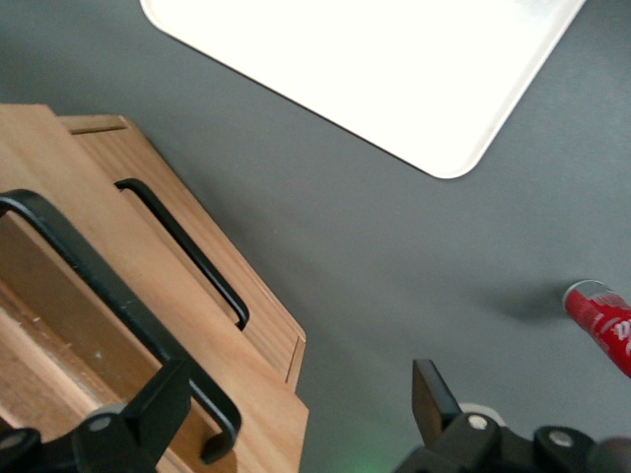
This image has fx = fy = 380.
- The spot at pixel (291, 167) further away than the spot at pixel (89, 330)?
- yes
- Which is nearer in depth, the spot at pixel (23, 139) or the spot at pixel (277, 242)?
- Of the spot at pixel (23, 139) and the spot at pixel (277, 242), the shallower in depth is the spot at pixel (23, 139).
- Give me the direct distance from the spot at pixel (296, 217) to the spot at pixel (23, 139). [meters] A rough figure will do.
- A straight line from the spot at pixel (296, 217) to the spot at pixel (23, 139) would be 0.27 m long.
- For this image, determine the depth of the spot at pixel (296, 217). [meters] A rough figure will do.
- From the lens, the spot at pixel (296, 217) is about 0.45 m away.
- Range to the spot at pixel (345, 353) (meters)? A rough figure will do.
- The spot at pixel (345, 353) has a depth from the camera of 0.51 m.
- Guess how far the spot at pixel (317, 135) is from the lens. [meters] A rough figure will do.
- The spot at pixel (317, 135) appears at a camera distance of 0.41 m.
